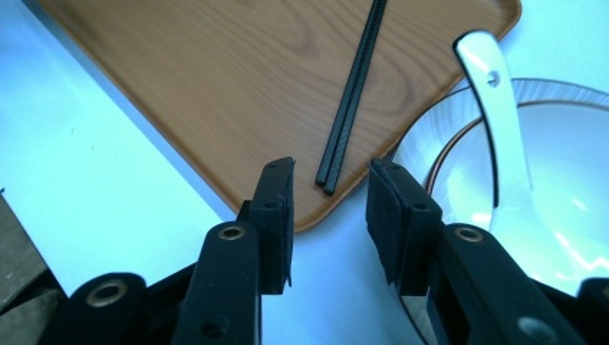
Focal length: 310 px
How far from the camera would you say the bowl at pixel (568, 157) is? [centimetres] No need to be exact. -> 13
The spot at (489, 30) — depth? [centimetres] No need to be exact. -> 23
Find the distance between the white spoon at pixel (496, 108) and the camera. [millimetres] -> 117
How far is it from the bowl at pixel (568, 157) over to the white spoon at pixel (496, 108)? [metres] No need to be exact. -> 0.05
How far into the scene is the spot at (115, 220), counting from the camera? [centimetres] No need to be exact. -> 18
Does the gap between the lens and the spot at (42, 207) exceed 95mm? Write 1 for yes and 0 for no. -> 1
